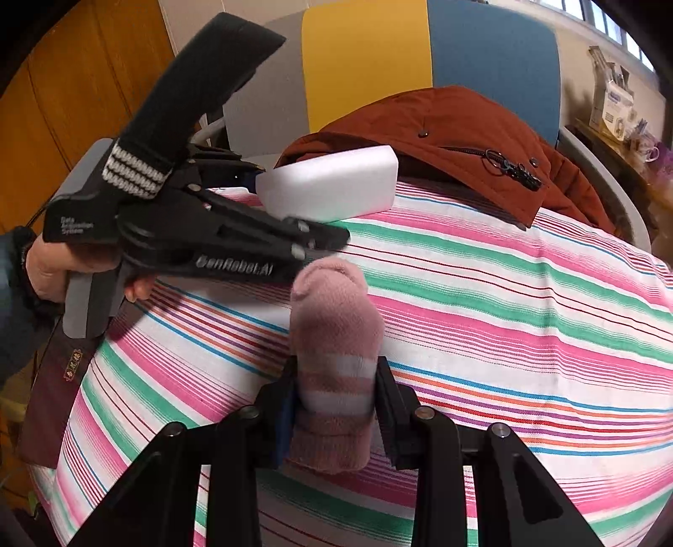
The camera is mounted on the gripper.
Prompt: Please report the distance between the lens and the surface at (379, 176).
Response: 16 cm

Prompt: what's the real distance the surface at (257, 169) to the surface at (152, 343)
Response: 15 cm

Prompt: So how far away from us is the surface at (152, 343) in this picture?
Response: 16 cm

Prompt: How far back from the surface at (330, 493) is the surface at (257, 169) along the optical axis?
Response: 7 cm

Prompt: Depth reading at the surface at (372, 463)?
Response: 11 cm

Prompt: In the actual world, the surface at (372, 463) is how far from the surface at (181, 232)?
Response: 13 cm

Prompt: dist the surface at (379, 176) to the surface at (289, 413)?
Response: 16 cm

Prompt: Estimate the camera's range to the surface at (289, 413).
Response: 8 cm

